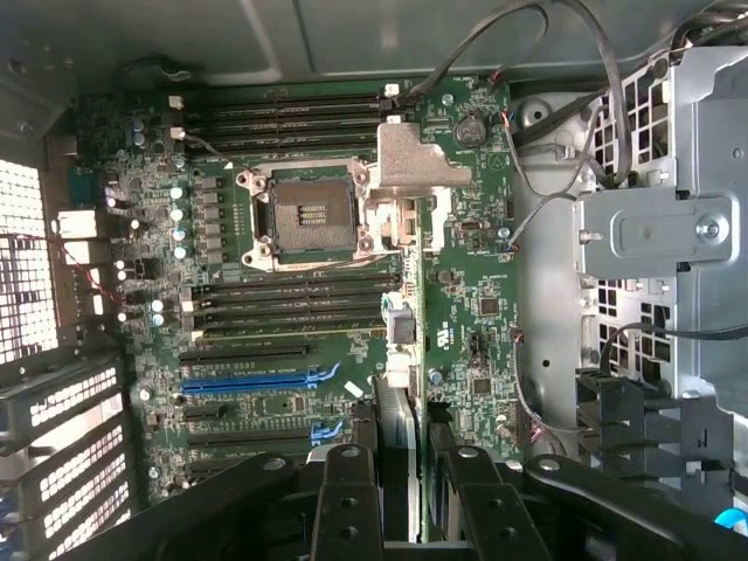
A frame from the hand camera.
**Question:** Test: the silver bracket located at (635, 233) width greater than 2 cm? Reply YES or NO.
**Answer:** YES.

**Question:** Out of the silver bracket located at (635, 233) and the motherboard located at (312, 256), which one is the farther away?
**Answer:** The motherboard.

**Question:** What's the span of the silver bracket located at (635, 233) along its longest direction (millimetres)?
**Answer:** 86 mm.

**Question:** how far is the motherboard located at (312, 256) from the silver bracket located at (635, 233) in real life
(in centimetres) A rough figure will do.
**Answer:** 20 cm.

